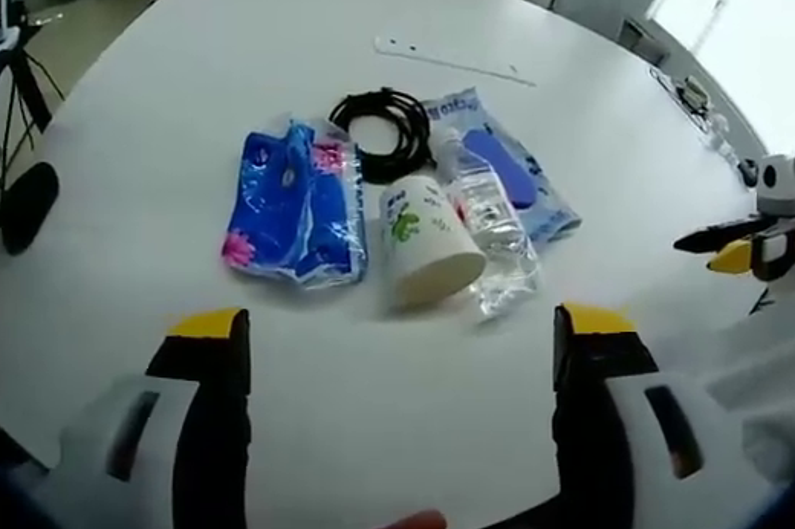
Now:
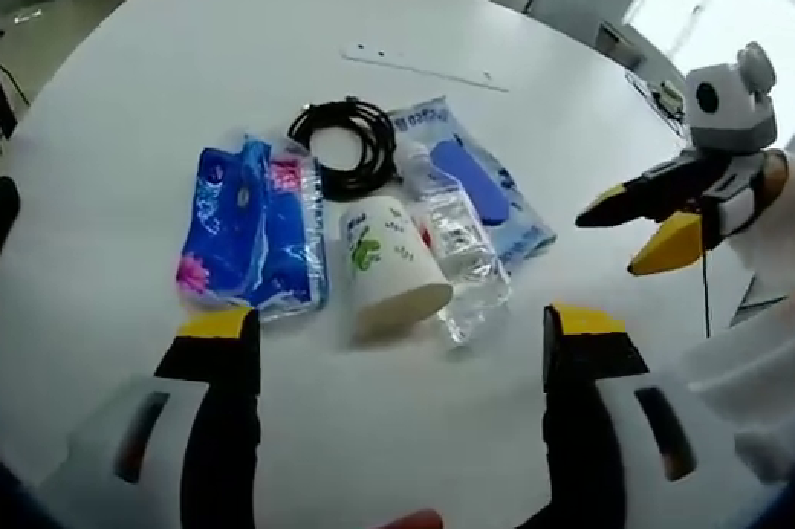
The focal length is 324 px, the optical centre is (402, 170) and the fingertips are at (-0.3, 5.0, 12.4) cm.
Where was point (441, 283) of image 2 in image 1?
[475, 253]
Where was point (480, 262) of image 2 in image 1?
[510, 239]
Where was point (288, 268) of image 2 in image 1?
[330, 243]
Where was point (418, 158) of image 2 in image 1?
[451, 142]
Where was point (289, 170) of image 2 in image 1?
[331, 153]
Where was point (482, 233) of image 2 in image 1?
[512, 211]
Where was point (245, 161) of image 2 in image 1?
[290, 144]
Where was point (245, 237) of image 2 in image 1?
[290, 214]
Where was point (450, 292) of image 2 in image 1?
[482, 264]
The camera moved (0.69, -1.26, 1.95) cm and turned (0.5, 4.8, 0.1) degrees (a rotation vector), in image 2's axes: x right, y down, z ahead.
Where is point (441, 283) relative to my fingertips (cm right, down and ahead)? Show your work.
Match in image 1: (475, 253)
Lens distortion: too large to triangulate
Depth: about 18.5 cm
Right of the camera: about 2.3 cm
Down from the camera: about 6.8 cm
From the fingertips = (right, down, depth) - fingertips = (2.3, 6.8, 18.5) - (-0.3, 5.0, 12.4) = (2.6, 1.8, 6.1) cm
Would the fingertips close on that exact spot? no
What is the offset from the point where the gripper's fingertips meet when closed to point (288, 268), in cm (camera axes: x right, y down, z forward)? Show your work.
Match in image 1: (330, 243)
Lens distortion: too large to triangulate
Depth: about 21.2 cm
Right of the camera: about -8.1 cm
Down from the camera: about 7.0 cm
From the fingertips = (right, down, depth) - fingertips = (-8.1, 7.0, 21.2) - (-0.3, 5.0, 12.4) = (-7.8, 2.0, 8.8) cm
Would the fingertips close on that exact spot? no
